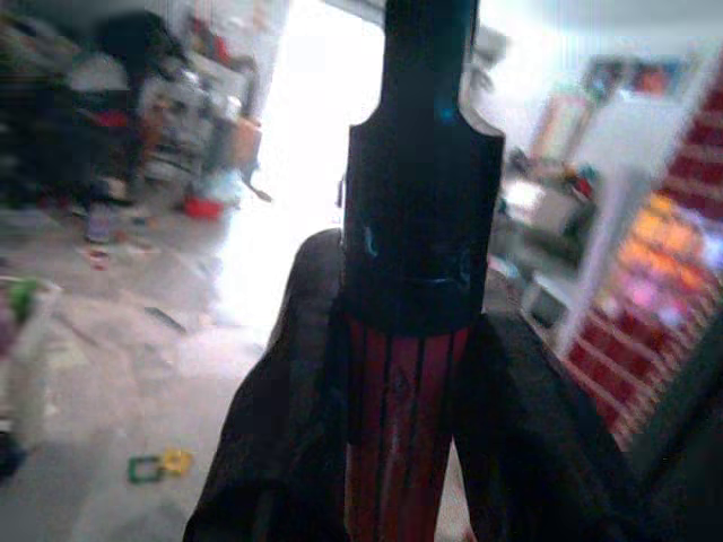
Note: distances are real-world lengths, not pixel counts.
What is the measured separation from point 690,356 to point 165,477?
1.068m

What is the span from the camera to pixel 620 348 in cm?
71.6

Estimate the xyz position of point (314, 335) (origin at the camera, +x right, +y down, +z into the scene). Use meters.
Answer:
(-0.007, 0.009, 0.065)

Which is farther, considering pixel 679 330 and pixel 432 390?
pixel 679 330

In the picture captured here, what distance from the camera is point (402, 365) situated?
2.79 inches

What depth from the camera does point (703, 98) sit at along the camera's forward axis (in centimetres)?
70.2

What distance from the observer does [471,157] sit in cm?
6.1

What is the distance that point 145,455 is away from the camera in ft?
3.585

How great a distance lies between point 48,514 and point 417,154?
1.156 m

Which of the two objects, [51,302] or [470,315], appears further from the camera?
[51,302]

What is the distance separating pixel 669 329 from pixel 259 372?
0.753m

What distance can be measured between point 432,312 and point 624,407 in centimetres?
76.8

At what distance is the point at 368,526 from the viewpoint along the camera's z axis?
8.9cm

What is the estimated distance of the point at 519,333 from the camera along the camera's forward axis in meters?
0.072

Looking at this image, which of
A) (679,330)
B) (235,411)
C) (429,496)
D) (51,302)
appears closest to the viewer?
(235,411)

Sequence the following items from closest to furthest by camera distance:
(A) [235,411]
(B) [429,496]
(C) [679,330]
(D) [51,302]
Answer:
(A) [235,411], (B) [429,496], (C) [679,330], (D) [51,302]

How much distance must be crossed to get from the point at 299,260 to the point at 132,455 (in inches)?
47.52

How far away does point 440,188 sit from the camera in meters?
0.062

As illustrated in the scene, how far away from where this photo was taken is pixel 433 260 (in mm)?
65

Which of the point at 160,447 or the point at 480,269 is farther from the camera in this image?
the point at 160,447

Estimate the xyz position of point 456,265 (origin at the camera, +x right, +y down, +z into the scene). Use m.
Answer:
(0.013, -0.001, 0.065)

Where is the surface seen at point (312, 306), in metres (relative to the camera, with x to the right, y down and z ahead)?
(-0.008, 0.006, 0.072)

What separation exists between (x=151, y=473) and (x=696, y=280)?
1134 millimetres
